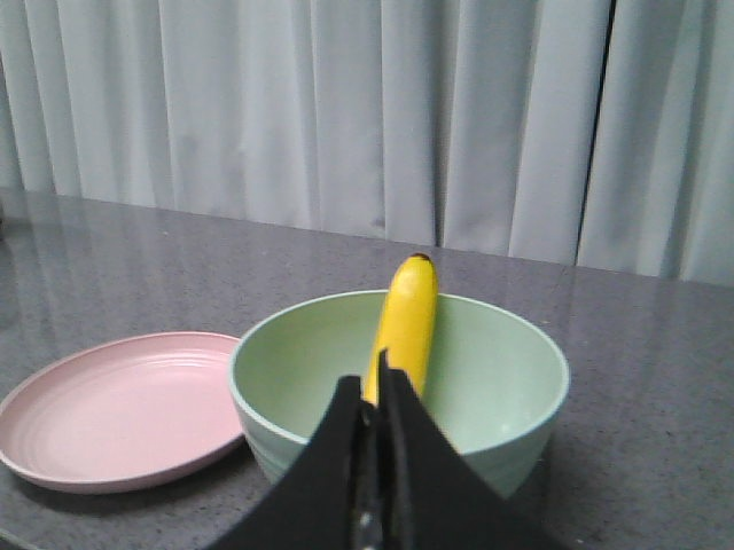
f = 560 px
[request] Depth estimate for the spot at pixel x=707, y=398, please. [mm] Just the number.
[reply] 472
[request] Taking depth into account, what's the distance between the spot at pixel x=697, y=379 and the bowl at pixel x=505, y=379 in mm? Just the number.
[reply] 224
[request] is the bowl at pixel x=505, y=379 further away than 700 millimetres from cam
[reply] no
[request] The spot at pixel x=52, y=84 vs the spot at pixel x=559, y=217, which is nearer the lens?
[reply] spot at pixel x=559, y=217
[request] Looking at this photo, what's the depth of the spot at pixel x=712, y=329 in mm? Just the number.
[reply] 592
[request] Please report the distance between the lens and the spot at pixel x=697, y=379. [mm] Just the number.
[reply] 499
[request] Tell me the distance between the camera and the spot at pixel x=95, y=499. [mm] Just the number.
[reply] 363
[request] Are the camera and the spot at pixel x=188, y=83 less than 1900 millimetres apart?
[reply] yes
